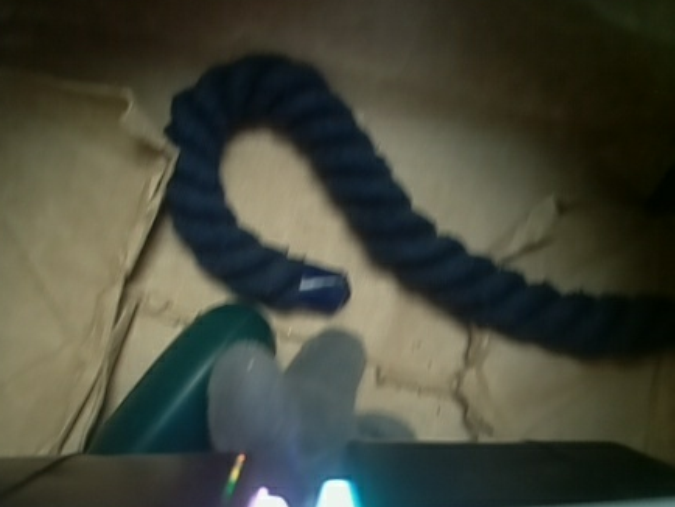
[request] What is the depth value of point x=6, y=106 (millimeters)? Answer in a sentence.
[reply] The distance from the camera to point x=6, y=106 is 145 mm.
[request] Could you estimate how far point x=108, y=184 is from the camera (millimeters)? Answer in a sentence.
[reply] Measured from the camera, point x=108, y=184 is 143 mm away.
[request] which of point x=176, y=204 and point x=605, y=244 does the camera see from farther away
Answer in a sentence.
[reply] Measured from the camera, the farther of point x=176, y=204 and point x=605, y=244 is point x=605, y=244.
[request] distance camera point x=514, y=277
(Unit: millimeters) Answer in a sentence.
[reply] Relative to the camera, point x=514, y=277 sits at a depth of 142 mm.
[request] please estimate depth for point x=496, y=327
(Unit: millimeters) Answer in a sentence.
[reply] Relative to the camera, point x=496, y=327 sits at a depth of 145 mm.
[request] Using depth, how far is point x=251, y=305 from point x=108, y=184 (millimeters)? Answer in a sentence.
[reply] The straight-line distance between point x=251, y=305 and point x=108, y=184 is 54 mm.
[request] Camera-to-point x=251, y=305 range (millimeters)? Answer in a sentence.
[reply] From the lens, point x=251, y=305 is about 140 mm away.
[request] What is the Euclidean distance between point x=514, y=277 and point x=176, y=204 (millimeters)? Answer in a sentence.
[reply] From point x=514, y=277 to point x=176, y=204 it is 93 mm.
